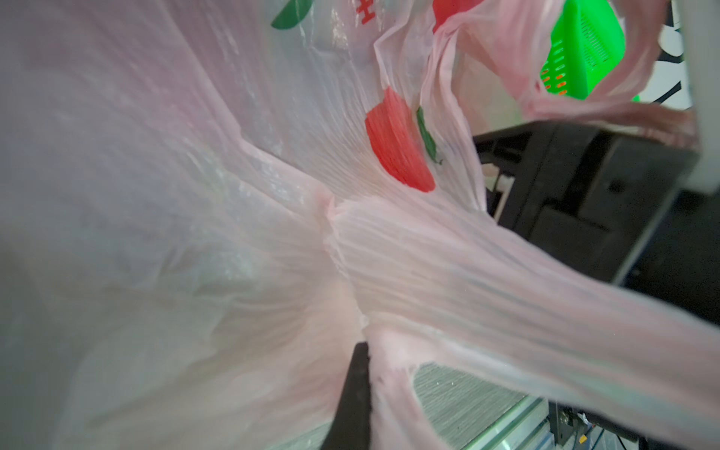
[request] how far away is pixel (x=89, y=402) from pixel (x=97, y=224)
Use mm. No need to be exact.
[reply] 68 millimeters
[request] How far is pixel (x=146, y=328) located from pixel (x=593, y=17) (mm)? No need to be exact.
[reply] 460 millimeters
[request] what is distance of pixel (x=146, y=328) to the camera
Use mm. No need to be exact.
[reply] 113 millimeters
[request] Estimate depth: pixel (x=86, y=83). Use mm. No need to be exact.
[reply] 106 millimeters
